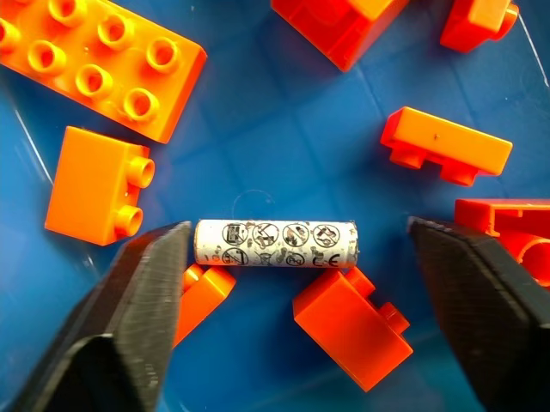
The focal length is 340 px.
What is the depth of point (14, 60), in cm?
9.7
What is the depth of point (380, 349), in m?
0.096
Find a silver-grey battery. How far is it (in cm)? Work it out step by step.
Pixel: (275, 245)
Opposite edges: (193, 242), (357, 245)
Apparent size = √((357 − 193)² + (245 − 242)²) = 164 px
Actual size ≈ 4.7 cm
Distance from the camera = focal length × actual size ÷ apparent size = 340 × 4.7 ÷ 164 = 9.7 cm
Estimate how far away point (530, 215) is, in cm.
8.9
